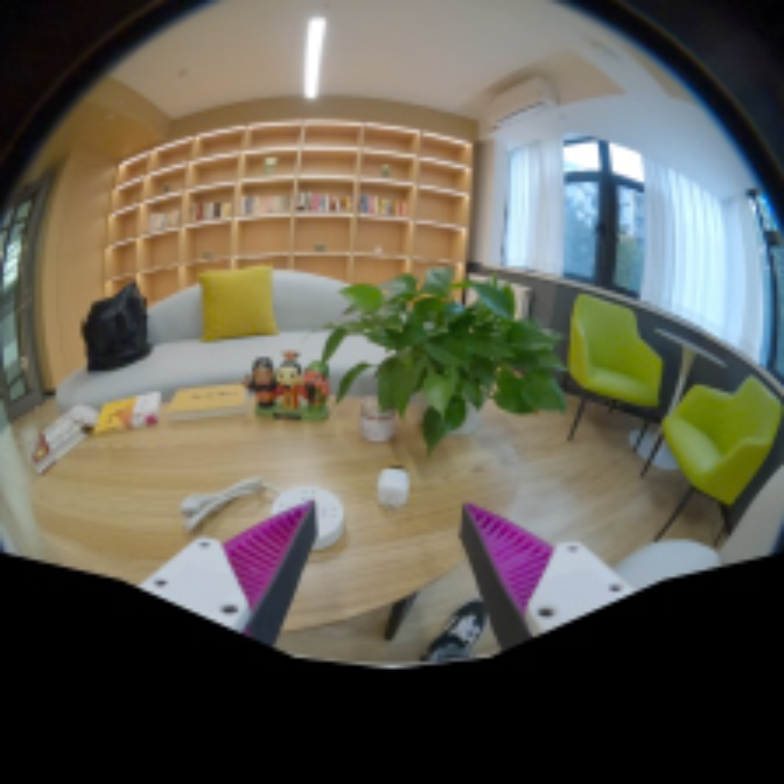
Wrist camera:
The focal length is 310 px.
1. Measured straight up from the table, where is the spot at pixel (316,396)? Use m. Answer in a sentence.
It's 0.053 metres up.
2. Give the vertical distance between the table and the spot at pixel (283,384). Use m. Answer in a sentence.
Its height is 0.074 metres.
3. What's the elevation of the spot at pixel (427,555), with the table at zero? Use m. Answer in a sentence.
It's 0.000 metres up.
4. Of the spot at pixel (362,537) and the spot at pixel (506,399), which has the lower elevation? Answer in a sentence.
The spot at pixel (362,537) is lower.
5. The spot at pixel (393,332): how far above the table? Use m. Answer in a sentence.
Its height is 0.224 metres.
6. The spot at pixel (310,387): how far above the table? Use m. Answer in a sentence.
It's 0.072 metres up.
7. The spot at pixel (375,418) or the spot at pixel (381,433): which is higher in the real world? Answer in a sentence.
It's the spot at pixel (375,418).
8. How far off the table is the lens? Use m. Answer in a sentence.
The camera is at 0.341 metres.
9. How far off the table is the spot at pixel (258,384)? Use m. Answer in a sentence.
Its height is 0.073 metres.
